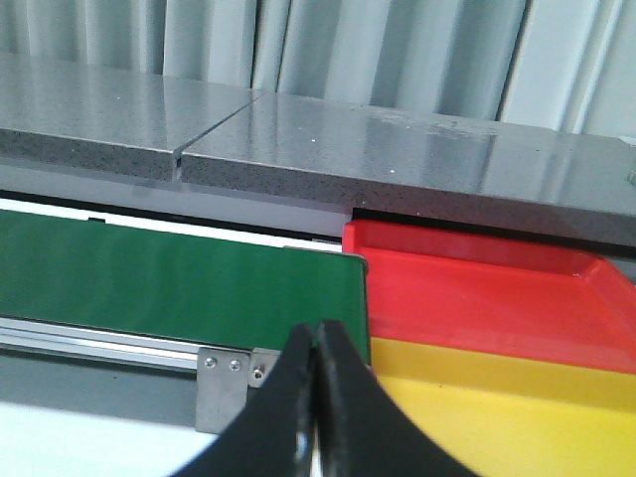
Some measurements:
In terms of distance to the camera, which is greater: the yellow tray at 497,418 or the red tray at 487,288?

The farther one is the red tray.

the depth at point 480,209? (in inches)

I'd estimate 23.1 inches.

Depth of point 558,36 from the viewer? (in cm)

About 109.5 centimeters.

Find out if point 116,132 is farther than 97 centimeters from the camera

nope

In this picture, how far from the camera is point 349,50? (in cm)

It's 118.8 centimeters away.

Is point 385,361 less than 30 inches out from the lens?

yep

